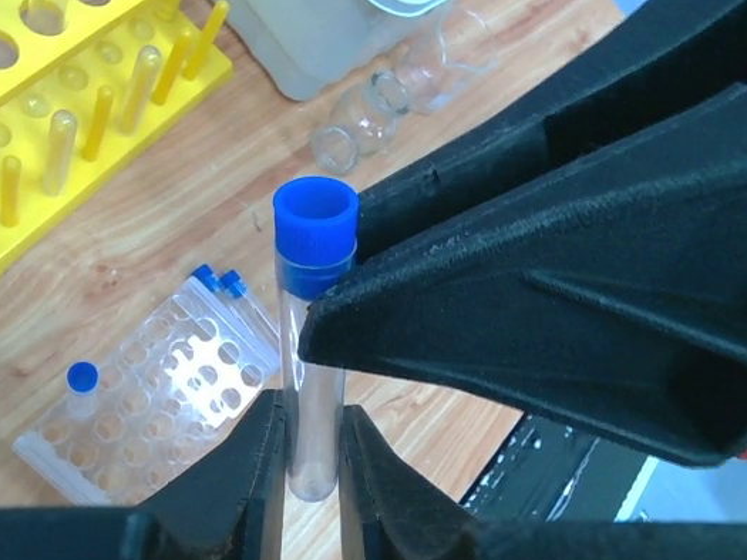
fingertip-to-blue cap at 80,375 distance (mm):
157
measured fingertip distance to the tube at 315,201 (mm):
69
